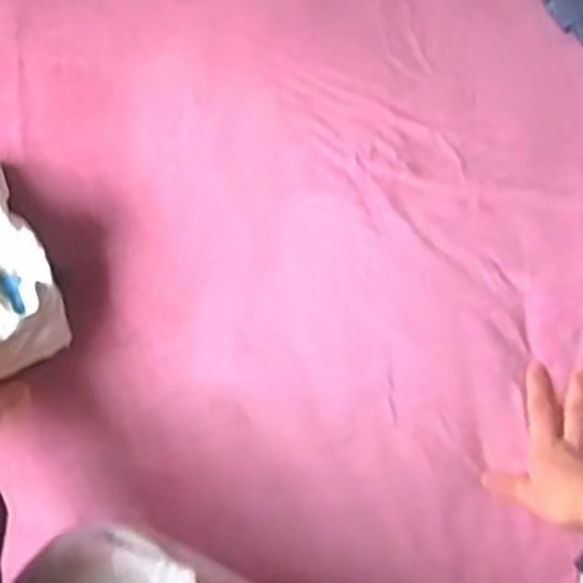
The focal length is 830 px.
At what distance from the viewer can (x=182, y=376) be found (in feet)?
2.30

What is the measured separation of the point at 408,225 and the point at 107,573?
411 mm

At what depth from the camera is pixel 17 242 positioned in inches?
26.25

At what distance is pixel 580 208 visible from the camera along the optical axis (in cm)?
79.0

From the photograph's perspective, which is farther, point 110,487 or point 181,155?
point 181,155

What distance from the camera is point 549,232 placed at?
778mm

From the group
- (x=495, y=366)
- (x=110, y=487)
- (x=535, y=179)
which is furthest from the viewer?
(x=535, y=179)

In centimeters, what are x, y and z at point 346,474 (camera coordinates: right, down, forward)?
(4.1, 14.0, 68.4)

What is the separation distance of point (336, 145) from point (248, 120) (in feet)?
0.29

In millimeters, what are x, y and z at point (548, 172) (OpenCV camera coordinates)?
(243, -115, 807)

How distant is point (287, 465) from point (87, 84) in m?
0.41

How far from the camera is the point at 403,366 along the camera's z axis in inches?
28.40

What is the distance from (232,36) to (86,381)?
378mm

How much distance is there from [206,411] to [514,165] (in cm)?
37.3

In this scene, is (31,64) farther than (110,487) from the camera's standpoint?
Yes

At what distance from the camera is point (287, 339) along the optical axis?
28.26 inches

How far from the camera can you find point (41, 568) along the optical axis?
0.49 metres

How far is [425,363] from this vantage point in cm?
72.3

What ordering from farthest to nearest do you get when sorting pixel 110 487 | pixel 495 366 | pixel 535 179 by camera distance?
pixel 535 179
pixel 495 366
pixel 110 487

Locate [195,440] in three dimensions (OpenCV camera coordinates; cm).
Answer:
(-7.8, 11.6, 68.2)

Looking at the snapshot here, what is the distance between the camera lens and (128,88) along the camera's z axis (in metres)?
0.80

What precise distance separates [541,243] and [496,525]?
0.25 metres
